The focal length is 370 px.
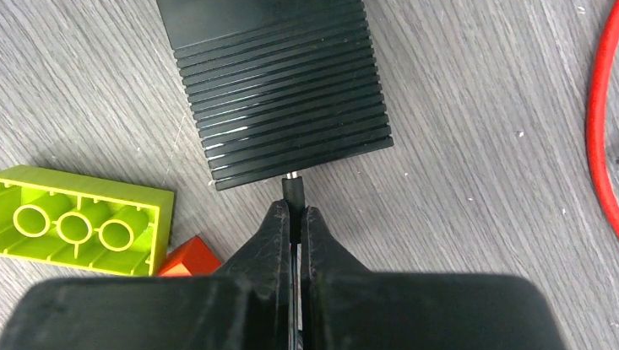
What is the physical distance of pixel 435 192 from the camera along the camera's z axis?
165mm

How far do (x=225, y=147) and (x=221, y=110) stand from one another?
1.2 centimetres

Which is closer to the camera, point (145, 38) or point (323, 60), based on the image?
point (323, 60)

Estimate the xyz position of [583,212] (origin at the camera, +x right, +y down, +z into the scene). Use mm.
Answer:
(128, 18, 171)

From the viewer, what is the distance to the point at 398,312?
3.3 centimetres

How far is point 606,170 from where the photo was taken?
0.543 ft

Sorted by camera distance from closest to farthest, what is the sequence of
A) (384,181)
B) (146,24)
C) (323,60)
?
(323,60) < (146,24) < (384,181)

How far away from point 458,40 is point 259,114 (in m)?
0.09

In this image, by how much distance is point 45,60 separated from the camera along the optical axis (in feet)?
0.46

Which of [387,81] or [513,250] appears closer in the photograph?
[387,81]

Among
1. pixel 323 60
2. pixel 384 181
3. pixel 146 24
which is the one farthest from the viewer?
pixel 384 181

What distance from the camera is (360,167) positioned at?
0.16 m

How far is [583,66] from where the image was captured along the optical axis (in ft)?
0.50

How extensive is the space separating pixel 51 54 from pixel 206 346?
0.16 m

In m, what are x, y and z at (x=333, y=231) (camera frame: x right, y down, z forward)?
(0.011, 0.026, 0.167)

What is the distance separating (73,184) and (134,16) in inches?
2.72

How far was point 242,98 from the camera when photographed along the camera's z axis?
11.8cm

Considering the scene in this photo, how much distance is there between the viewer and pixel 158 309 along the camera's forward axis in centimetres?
3.2

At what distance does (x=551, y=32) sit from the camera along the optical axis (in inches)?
5.85

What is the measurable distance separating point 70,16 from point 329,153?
0.11 m

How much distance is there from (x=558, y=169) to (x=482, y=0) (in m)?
0.08

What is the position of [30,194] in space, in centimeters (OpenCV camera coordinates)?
(-11.2, 0.8, 14.3)

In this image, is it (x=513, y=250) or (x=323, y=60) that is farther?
(x=513, y=250)
